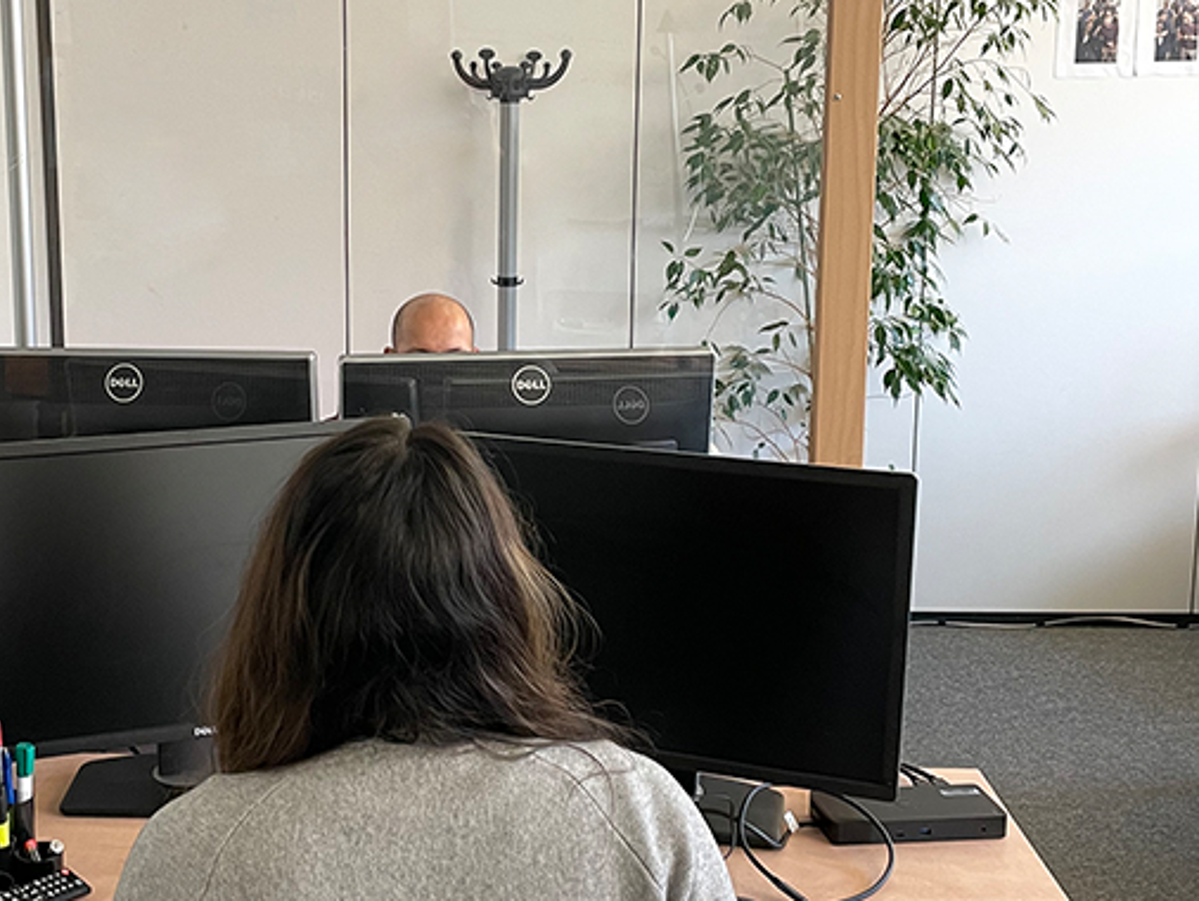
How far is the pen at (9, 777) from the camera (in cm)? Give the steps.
Opposite edges: (7, 749), (11, 804)
Physical size across the line of sight ~ 5.5 cm
Size in the image = sqrt((11 - 7)**2 + (804 - 749)**2) = 55 px
Focal length ~ 1400 px
Depth = focal length * physical size / size in the image = 1400 * 5.5 / 55 = 140.0 cm
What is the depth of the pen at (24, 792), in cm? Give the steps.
Opposite edges: (22, 741), (23, 843)
Physical size across the line of sight ~ 10.3 cm
Size in the image = sqrt((23 - 22)**2 + (843 - 741)**2) = 102 px
Depth = focal length * physical size / size in the image = 1400 * 10.3 / 102 = 141.4 cm
